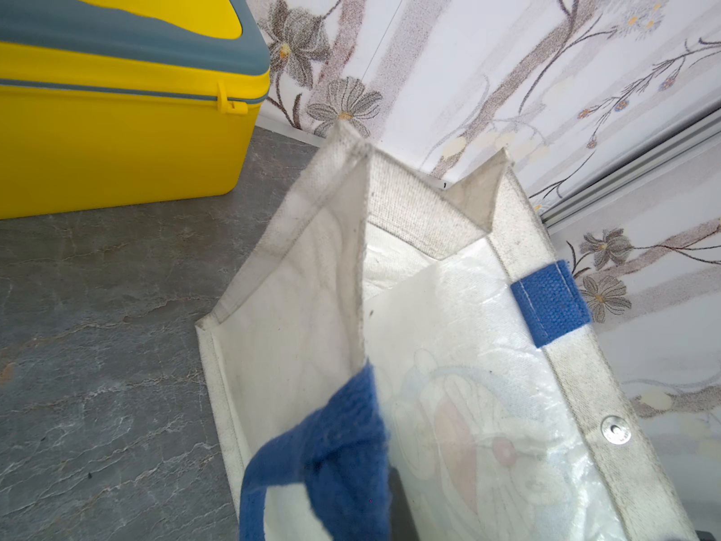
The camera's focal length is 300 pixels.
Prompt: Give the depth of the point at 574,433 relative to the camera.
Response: 16.3 cm.

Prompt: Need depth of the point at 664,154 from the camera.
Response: 54.9 cm.

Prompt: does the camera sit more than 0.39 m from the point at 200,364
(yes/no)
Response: No.

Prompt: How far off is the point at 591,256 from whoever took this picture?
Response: 66.6 cm.

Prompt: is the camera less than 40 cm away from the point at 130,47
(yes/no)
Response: Yes.

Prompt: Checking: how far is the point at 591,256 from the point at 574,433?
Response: 66.2 cm.

